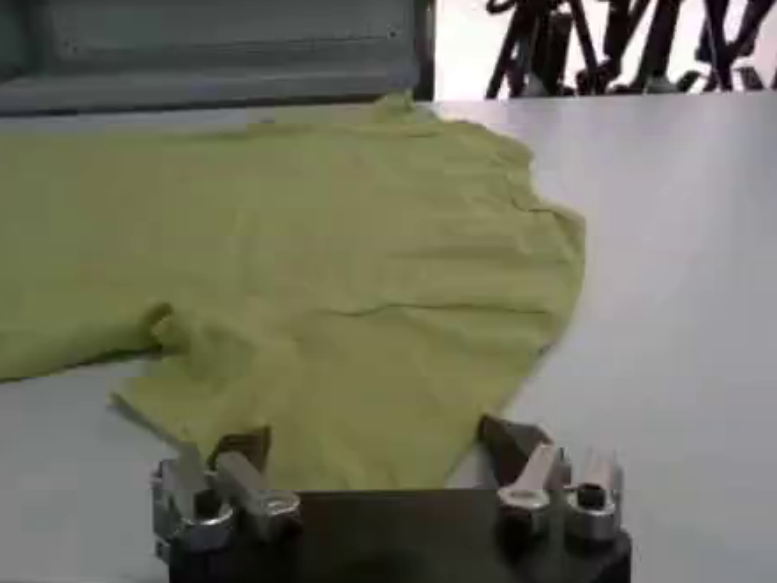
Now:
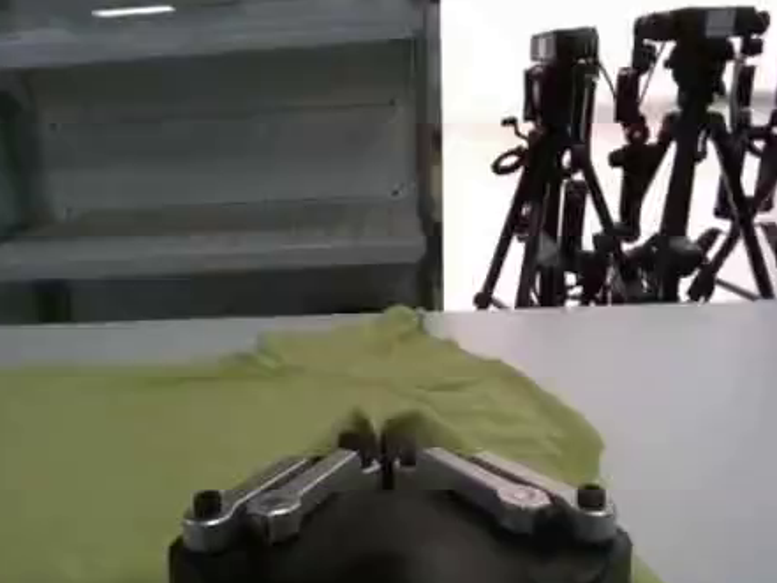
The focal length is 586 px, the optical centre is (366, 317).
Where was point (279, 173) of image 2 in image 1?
[279, 12]
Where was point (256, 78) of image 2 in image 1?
out of view
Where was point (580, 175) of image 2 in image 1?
[566, 7]
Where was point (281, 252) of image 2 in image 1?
[284, 82]
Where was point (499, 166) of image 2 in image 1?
[493, 5]
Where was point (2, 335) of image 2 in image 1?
[57, 120]
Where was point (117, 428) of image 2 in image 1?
[174, 163]
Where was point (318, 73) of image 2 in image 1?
out of view
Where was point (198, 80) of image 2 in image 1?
out of view
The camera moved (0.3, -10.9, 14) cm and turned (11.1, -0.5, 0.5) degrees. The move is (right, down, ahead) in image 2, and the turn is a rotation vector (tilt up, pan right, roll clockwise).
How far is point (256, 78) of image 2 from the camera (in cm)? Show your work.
Match in image 1: out of view, so can't triangulate
Estimated depth ≈ 127.9 cm
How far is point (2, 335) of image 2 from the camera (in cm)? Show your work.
Match in image 1: (57, 120)
Lens distortion: small
With the camera's turn undone = (57, 120) rotated by (-11.1, 0.5, -0.5) degrees = (76, 243)
Shift in y = 243 − 335 = -92 px
Pixels from centre = 243 − 317 = -74 px
Depth = (focal length × move down − pixels from centre × move ahead) / shift = (586 × (-10.9) − (-74) × 14) / (-92) = (-6387.4 − (-1036)) / (-92) = -5351.4 / (-92) = 58.2 cm
